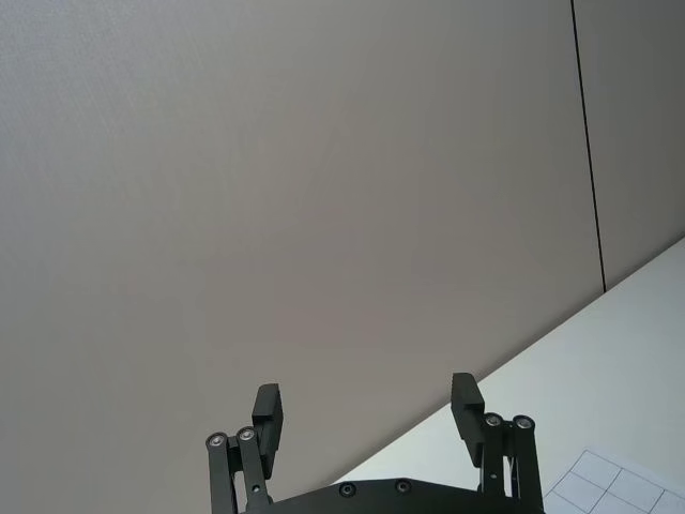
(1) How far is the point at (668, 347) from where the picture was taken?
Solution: around 43.6 centimeters
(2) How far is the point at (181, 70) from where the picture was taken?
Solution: around 28.4 centimeters
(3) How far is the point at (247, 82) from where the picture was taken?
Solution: around 30.7 centimeters
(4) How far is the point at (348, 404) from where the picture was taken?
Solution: around 38.5 centimeters
